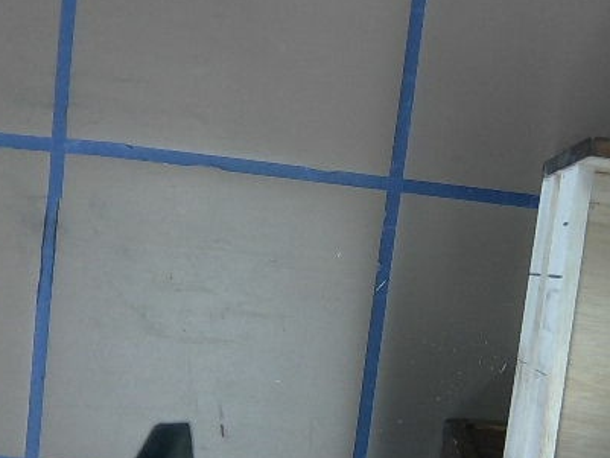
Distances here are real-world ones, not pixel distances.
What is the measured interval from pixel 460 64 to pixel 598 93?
0.325 ft

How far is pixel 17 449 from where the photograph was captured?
0.533m

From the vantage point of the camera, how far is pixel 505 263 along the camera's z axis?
0.500 metres

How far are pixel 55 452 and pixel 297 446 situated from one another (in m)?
0.178

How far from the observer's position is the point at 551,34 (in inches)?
19.25

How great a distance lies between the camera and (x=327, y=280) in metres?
0.510

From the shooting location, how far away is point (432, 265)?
504 millimetres

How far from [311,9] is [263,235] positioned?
0.526ft

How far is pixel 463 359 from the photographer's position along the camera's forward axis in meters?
0.505

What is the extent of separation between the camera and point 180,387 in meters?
0.522

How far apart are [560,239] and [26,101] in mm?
378

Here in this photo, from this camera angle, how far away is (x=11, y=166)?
0.522 meters

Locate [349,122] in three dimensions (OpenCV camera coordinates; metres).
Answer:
(0.031, -0.075, 0.503)

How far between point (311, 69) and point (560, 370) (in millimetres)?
275

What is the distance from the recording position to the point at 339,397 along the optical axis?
0.513 metres

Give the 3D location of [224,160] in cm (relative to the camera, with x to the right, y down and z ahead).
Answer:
(-5.7, -4.8, 51.1)

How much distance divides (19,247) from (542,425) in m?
0.380

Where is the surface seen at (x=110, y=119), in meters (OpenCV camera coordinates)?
(-0.136, -0.077, 0.516)
